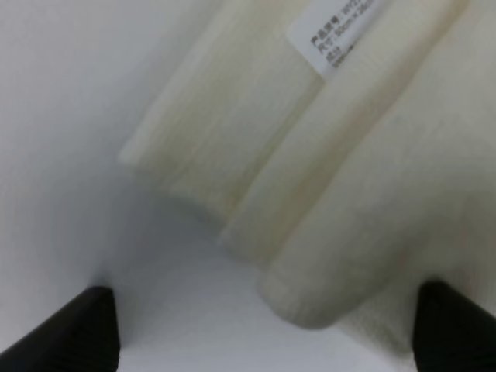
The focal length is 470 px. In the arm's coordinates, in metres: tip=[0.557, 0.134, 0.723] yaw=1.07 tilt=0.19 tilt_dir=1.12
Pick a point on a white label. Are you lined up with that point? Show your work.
White label: at (329, 27)
Where the gripper would land: (263, 297)
Error right in the image: about 0.018 m
Error up in the image: about 0.068 m
Image right, in the arm's axes = (cos(yaw), sin(yaw)) = (cos(1.07), sin(1.07)) = (0.480, 0.877)
Image up, in the arm's axes = (-sin(yaw), cos(yaw)) = (-0.877, 0.480)
Move = error right * image right + error up * image up = 0.018 * (0.480, 0.877) + 0.068 * (-0.877, 0.480) = (-0.051, 0.048) m
Target = tip + move = (0.557, 0.134) + (-0.051, 0.048) = (0.506, 0.182) m
Distance to move = sqrt((-0.051)^2 + 0.048^2) = 0.070 m
Lined up (within 0.02 m)? 0.070 >= 0.02, so no
